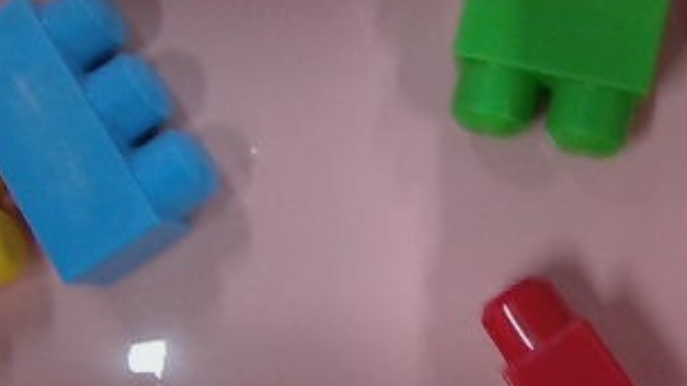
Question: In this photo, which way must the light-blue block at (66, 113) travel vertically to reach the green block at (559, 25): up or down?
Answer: up

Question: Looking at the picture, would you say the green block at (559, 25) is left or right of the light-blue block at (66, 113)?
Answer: right

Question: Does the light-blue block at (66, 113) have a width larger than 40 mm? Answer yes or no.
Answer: Yes.

